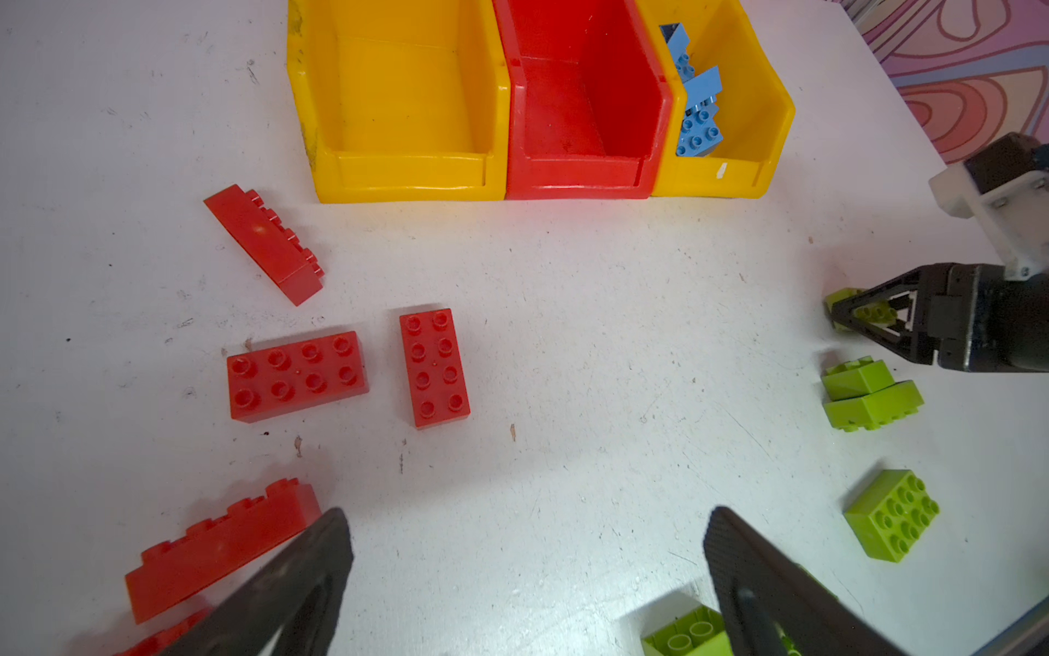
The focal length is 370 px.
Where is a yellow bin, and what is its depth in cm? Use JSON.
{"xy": [399, 76], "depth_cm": 30.3}
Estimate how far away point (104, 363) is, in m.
0.195
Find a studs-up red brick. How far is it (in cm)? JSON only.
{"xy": [428, 329], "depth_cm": 22.6}
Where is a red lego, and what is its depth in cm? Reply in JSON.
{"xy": [264, 238], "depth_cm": 20.7}
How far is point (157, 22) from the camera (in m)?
0.269
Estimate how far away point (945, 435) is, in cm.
33.2
